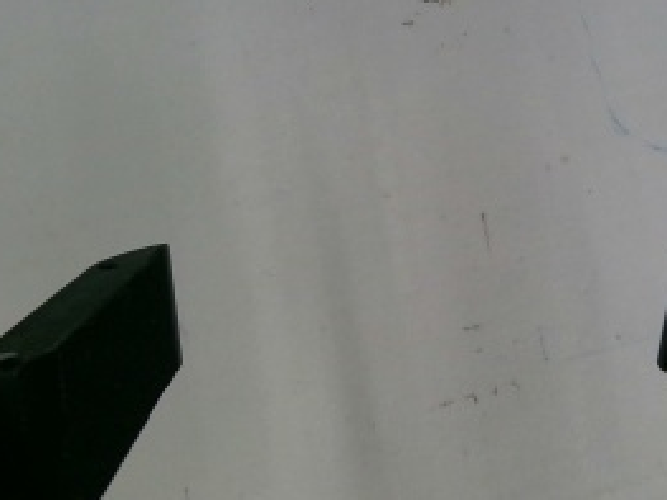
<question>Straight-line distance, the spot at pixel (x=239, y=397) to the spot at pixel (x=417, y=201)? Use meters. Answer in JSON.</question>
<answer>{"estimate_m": 0.102}</answer>
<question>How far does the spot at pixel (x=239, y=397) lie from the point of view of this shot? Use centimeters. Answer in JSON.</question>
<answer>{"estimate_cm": 21.3}</answer>
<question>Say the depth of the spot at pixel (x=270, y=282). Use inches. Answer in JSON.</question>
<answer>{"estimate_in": 8.5}</answer>
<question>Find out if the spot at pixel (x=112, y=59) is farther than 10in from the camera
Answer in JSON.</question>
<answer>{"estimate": false}</answer>
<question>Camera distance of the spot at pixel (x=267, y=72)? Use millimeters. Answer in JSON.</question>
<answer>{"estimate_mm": 218}</answer>
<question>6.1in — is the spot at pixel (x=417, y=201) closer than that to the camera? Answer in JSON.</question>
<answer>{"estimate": false}</answer>
